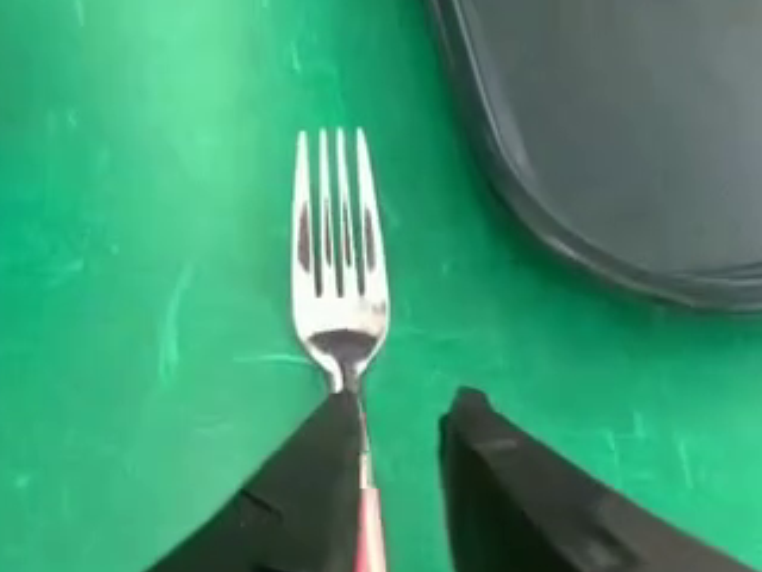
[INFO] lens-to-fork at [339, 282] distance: 22.3 cm
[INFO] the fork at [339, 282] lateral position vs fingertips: 1.3 cm to the left
